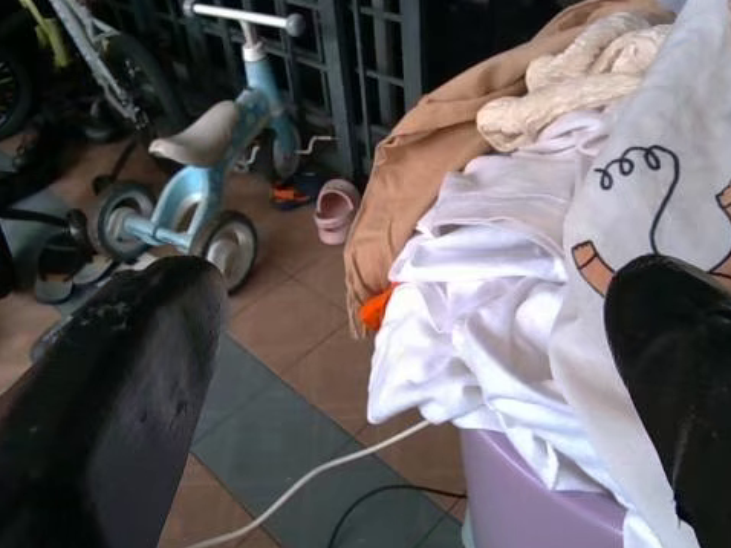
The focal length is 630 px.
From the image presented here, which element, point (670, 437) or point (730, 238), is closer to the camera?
point (670, 437)

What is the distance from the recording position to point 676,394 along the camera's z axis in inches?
3.20

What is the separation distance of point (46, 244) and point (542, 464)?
1.259 meters

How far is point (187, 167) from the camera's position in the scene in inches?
47.20

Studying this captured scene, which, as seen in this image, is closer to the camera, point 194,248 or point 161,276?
point 161,276

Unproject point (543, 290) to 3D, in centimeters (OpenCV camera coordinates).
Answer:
(7.8, 0.7, 26.6)

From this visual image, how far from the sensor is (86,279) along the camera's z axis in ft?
4.075

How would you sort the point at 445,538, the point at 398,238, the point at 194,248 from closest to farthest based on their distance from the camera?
the point at 398,238 < the point at 445,538 < the point at 194,248

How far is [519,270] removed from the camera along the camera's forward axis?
28.1 centimetres

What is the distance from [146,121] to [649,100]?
1300 millimetres

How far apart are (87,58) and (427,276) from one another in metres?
1.441

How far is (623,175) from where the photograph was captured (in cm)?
23.2

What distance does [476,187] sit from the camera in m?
0.326

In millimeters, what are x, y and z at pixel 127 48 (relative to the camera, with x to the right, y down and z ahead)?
(-500, -476, 1307)

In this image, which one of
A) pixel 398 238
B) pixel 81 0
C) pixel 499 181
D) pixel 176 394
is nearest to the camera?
pixel 176 394

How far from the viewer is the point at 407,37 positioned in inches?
44.61

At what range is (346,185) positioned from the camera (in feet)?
4.300

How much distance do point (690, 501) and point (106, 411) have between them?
0.072 m

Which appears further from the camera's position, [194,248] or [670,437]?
[194,248]

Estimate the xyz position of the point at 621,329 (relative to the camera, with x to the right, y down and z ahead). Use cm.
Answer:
(4.2, 0.9, 9.9)

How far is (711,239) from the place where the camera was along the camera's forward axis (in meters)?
0.219

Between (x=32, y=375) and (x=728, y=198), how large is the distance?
231mm

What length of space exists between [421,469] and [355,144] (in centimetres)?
71.6
